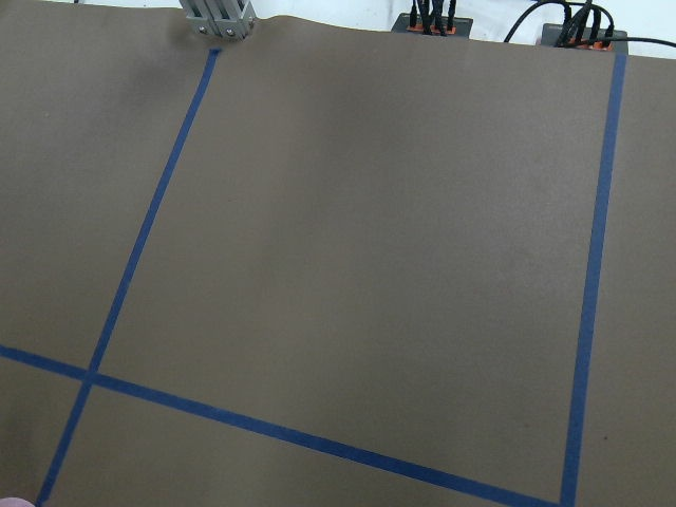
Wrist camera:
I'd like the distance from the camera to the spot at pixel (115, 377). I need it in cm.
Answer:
Estimated at 42.5 cm.
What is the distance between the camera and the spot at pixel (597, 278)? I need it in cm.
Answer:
That's 39.0 cm.
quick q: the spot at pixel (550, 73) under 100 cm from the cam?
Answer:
yes
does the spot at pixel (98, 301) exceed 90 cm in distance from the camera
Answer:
no
